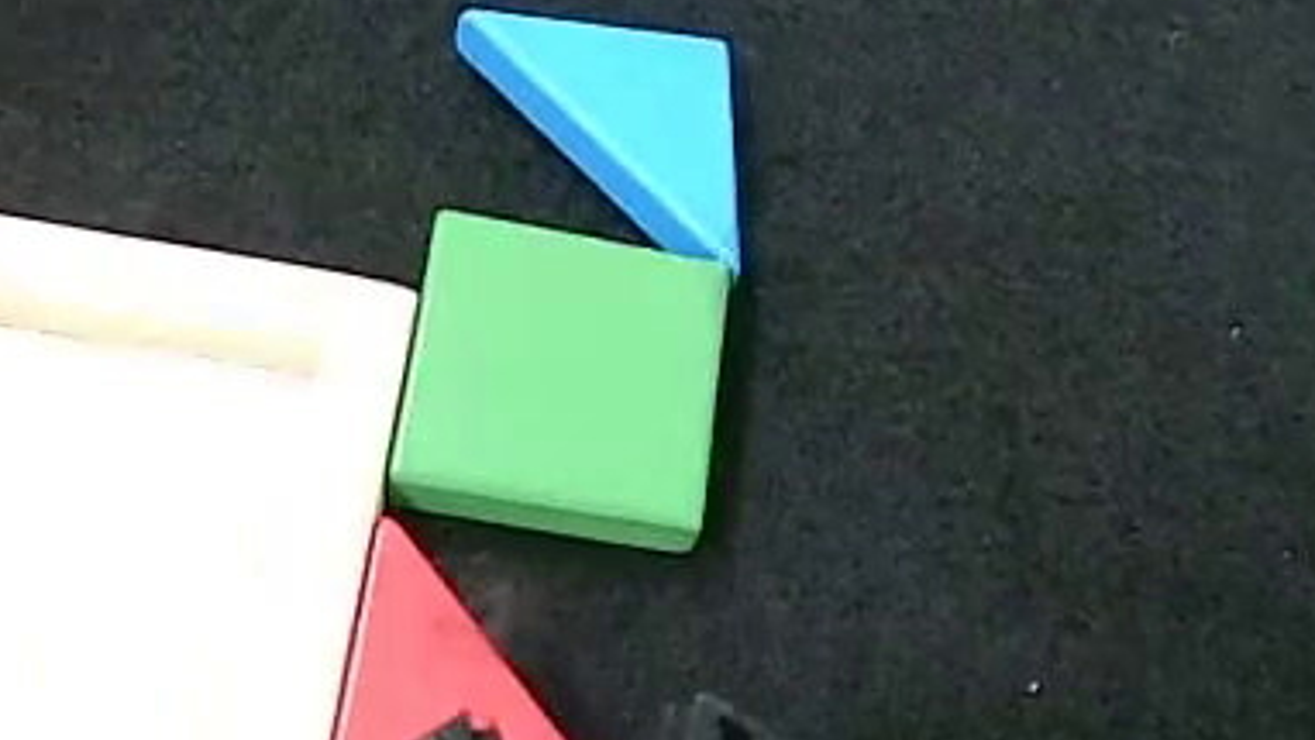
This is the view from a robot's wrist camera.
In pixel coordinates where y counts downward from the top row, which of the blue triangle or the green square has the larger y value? the green square
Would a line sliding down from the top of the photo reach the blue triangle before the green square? yes
